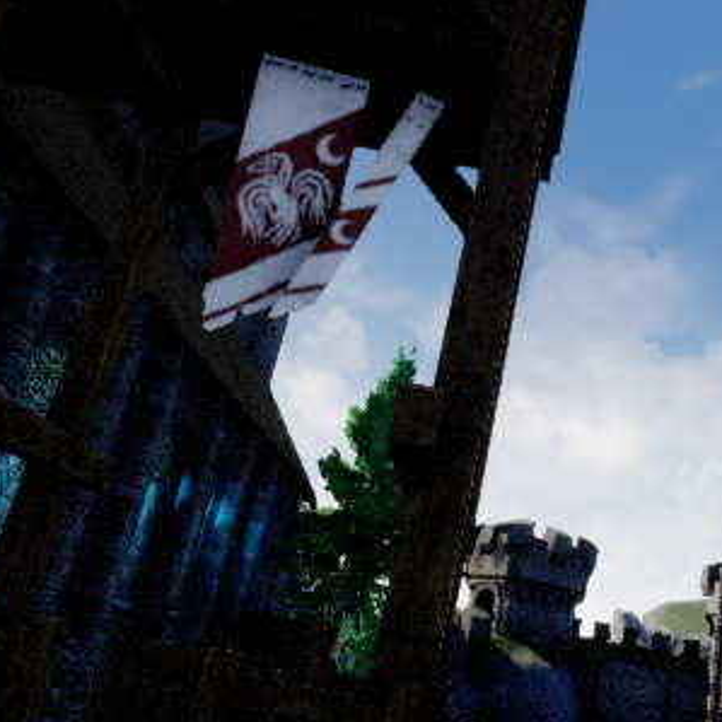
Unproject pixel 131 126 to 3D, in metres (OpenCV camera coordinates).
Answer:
(-5.31, -5.57, 20.87)

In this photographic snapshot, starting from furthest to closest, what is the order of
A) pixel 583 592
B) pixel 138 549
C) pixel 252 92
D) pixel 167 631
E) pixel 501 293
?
1. pixel 583 592
2. pixel 167 631
3. pixel 138 549
4. pixel 252 92
5. pixel 501 293

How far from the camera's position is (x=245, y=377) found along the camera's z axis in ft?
78.6

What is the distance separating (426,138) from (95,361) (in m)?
4.10

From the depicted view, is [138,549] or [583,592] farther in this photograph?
[583,592]

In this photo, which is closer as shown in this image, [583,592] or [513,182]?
[513,182]

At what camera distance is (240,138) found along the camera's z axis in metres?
9.00

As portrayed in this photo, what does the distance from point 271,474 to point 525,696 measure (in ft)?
77.0

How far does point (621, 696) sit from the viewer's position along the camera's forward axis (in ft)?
146

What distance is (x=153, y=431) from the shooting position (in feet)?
53.9

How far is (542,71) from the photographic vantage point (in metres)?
5.27

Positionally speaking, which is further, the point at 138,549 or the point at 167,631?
the point at 167,631

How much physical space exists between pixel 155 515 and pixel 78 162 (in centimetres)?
789

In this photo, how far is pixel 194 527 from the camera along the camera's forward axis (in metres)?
20.6

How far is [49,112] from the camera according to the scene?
13442 mm

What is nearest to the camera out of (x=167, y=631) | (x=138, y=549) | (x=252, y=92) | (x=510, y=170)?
(x=510, y=170)

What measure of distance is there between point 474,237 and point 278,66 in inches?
169

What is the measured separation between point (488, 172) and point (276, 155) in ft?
12.0

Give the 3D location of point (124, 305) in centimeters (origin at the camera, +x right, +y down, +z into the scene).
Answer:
(-225, -51, 836)

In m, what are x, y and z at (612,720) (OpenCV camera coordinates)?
(15.48, 22.36, 44.20)

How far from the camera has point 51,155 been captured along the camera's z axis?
40.7 ft

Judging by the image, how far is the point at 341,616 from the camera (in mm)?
25939

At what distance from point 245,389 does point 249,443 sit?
59.7 inches
